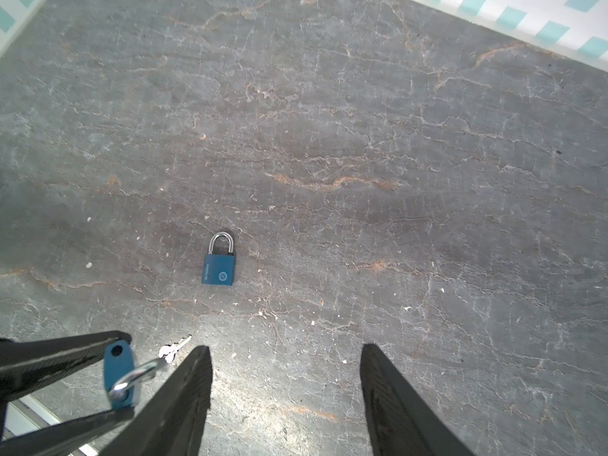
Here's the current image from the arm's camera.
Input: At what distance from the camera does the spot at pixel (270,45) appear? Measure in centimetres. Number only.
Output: 38.3
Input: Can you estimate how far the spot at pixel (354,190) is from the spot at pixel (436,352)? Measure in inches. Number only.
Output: 8.0
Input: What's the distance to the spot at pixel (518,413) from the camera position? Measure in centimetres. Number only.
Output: 30.0
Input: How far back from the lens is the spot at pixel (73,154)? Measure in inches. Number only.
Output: 13.8
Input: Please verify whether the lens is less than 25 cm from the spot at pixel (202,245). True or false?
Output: False.
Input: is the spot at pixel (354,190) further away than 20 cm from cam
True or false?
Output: True.
